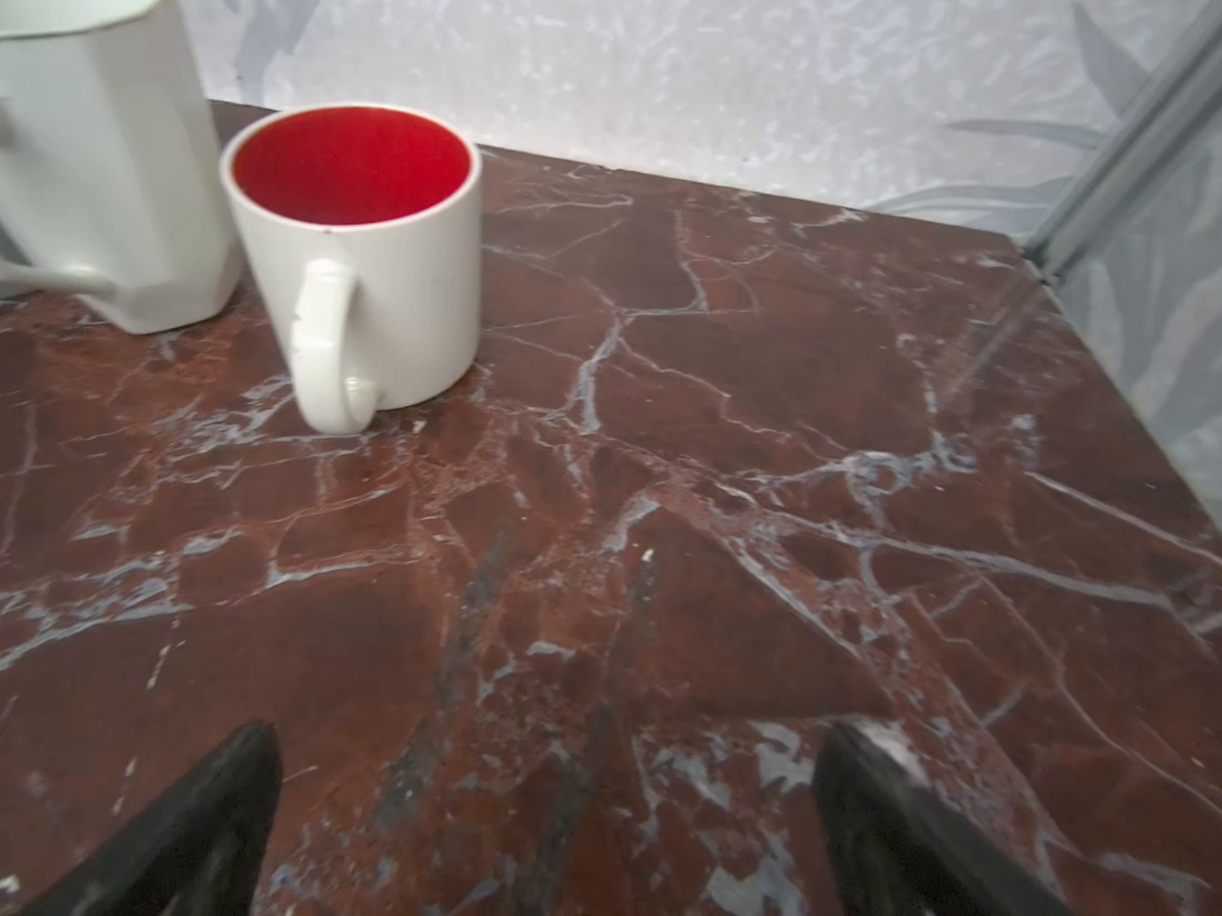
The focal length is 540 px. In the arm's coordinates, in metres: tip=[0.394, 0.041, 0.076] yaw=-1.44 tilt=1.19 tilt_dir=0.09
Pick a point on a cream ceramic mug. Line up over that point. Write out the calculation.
Cream ceramic mug: at (352, 183)
Where the gripper would land: (512, 819)
Offset right in the picture: about -0.073 m
Offset up in the picture: about 0.199 m
Picture right, in the arm's axes = (cos(yaw), sin(yaw)) = (cos(-1.44), sin(-1.44)) = (0.130, -0.991)
Picture up, in the arm's axes = (-sin(yaw), cos(yaw)) = (0.991, 0.130)
Move = offset right * picture right + offset up * picture up = -0.073 * (0.130, -0.991) + 0.199 * (0.991, 0.130) = (0.188, 0.098) m
New position = tip + move = (0.394, 0.041) + (0.188, 0.098) = (0.582, 0.139) m
Length of the move = sqrt(0.188^2 + 0.098^2) = 0.212 m
Lined up before the move (within 0.02 m)? 0.212 >= 0.02, so no
